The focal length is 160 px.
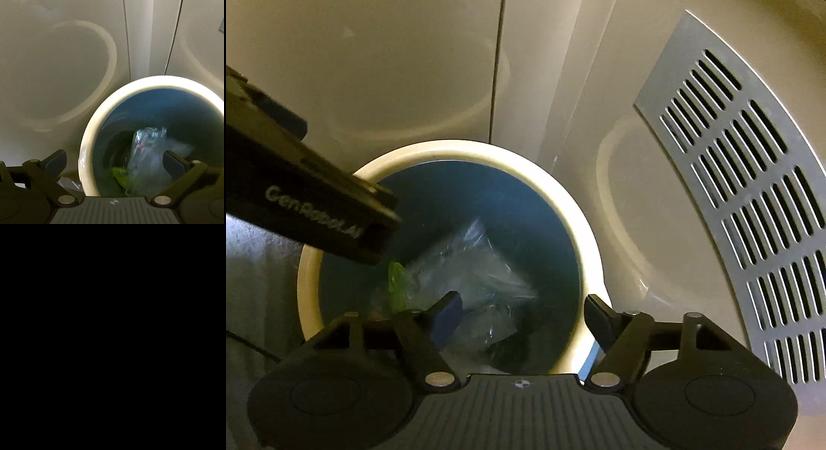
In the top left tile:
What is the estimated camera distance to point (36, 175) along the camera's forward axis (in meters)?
0.08

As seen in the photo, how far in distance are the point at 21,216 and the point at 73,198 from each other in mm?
24

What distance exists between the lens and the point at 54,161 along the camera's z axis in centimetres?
12.3

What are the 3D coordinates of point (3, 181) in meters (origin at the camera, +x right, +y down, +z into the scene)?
(-0.056, 0.035, 0.068)

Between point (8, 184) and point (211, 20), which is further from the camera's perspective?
point (211, 20)

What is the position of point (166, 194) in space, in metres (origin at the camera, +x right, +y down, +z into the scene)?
(0.024, 0.037, 0.066)

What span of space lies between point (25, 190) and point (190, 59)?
0.31 metres

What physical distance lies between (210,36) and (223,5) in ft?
0.21

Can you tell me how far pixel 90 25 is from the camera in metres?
0.17

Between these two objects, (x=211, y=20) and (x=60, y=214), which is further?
(x=211, y=20)

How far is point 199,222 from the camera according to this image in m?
0.04

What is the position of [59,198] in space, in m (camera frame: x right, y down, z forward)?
(-0.022, 0.036, 0.062)

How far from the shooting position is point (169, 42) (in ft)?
0.90

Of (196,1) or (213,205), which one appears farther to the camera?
(196,1)

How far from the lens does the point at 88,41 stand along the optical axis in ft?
0.62

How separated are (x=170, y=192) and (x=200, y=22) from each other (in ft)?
0.81

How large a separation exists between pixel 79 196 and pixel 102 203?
1.1 centimetres

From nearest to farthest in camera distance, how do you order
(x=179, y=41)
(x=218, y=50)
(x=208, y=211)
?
(x=208, y=211) < (x=218, y=50) < (x=179, y=41)

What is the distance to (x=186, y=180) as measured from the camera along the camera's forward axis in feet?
0.25

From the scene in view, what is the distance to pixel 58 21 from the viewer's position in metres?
0.14

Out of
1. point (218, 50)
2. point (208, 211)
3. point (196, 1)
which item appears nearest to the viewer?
point (208, 211)

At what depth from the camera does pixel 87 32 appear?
177mm
